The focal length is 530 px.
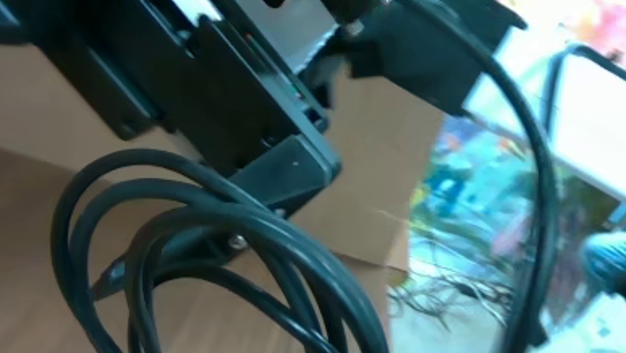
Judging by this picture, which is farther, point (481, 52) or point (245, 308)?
point (245, 308)

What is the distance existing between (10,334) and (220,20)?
0.56 m

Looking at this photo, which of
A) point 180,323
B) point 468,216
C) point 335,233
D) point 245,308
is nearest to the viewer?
point 180,323

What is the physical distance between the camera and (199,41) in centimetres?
19.2

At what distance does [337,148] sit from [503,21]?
0.63 metres

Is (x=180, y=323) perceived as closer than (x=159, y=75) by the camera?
No

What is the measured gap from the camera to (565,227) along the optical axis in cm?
238.4

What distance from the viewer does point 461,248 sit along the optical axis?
2.66 metres

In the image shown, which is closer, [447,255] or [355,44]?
[355,44]

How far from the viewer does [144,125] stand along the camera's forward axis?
0.21 meters

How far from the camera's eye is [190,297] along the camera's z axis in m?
0.74

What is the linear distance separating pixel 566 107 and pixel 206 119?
18.1 cm

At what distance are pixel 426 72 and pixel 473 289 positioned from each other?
8.195 feet

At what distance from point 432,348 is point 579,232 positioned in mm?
925

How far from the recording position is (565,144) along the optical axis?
26.6cm

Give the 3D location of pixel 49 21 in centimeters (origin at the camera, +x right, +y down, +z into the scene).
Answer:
(-9.5, -5.6, 20.6)

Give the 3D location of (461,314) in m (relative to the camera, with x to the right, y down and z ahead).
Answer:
(0.702, 0.652, 2.382)

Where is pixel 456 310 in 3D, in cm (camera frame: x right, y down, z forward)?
(68.6, 63.5, 240.9)

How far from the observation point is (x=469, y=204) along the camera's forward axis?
256.4cm

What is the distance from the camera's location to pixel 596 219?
89.77 inches

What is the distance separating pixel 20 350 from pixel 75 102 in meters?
0.43

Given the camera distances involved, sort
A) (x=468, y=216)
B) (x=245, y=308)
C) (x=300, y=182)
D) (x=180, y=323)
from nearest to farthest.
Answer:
(x=300, y=182) < (x=180, y=323) < (x=245, y=308) < (x=468, y=216)

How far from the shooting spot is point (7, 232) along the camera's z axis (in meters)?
0.76
